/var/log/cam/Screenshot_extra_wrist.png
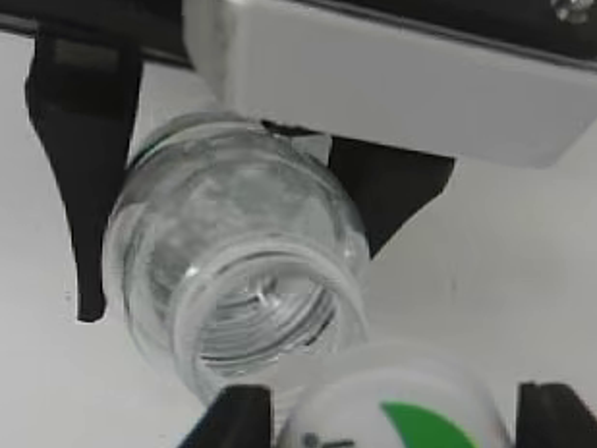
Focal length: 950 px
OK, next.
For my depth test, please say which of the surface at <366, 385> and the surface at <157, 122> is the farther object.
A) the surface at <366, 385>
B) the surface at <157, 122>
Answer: B) the surface at <157, 122>
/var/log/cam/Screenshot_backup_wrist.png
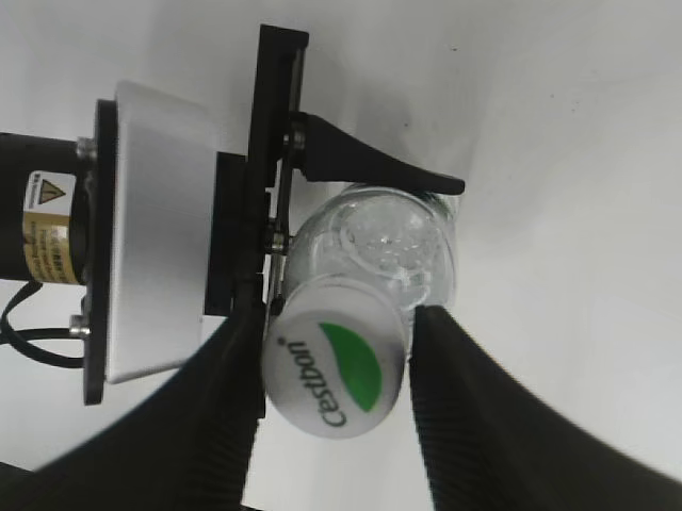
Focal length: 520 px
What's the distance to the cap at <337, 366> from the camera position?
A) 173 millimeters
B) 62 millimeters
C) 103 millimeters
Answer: C) 103 millimeters
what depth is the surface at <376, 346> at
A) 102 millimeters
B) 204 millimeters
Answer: A) 102 millimeters
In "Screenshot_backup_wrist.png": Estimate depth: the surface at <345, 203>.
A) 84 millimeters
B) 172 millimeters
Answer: B) 172 millimeters
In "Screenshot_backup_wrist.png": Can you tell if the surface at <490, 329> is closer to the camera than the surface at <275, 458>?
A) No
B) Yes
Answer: B) Yes
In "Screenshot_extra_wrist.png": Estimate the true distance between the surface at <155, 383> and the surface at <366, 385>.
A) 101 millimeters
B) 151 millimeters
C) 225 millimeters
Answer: C) 225 millimeters
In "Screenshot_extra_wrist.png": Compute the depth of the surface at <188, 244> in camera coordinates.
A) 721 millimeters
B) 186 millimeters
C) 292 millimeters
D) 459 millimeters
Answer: B) 186 millimeters
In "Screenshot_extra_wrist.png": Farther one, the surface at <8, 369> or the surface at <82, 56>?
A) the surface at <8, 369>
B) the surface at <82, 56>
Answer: A) the surface at <8, 369>
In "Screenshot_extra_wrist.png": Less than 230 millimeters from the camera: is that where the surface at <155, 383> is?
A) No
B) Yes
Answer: A) No
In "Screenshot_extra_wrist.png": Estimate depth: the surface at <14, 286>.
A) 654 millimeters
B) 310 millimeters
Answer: B) 310 millimeters
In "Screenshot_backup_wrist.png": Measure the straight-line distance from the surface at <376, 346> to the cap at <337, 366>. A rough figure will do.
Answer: 9 millimeters
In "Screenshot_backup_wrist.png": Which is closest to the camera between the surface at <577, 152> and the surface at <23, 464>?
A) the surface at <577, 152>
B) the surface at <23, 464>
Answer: A) the surface at <577, 152>
